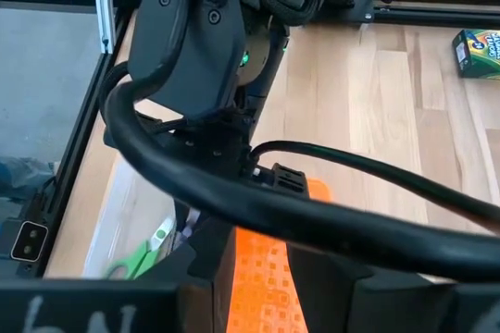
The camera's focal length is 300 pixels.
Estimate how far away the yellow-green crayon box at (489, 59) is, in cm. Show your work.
True size ≈ 7.3 cm
Edges: (489, 79), (491, 31)
Apparent size = √((491 - 489)² + (79 - 31)²) = 48 px
Depth = focal length · true size / apparent size = 300 · 7.3 / 48 = 45.6 cm
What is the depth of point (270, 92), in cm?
46.5
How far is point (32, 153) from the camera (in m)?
1.34
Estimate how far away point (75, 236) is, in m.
0.39
